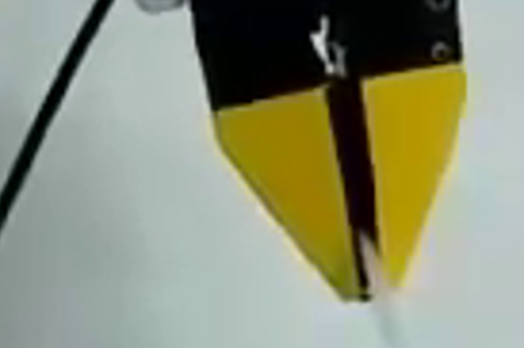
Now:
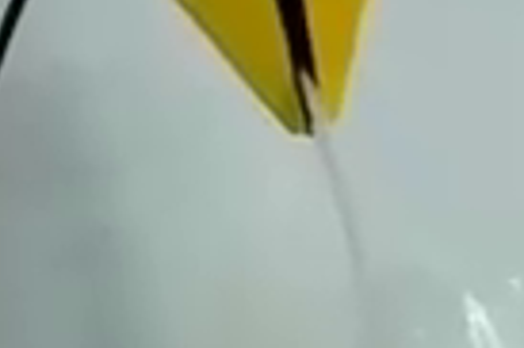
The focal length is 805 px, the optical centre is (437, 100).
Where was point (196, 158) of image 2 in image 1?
[238, 239]
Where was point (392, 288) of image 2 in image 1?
out of view
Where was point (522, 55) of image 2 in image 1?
out of view
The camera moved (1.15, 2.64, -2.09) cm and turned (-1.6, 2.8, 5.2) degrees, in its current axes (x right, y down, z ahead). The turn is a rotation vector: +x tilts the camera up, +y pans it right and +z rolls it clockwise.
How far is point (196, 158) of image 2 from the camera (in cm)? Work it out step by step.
Same point in image 1: (238, 239)
Lens distortion: too large to triangulate
Depth ≈ 29.4 cm
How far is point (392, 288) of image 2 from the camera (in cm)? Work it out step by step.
Same point in image 1: out of view, so can't triangulate
Depth ≈ 26.9 cm
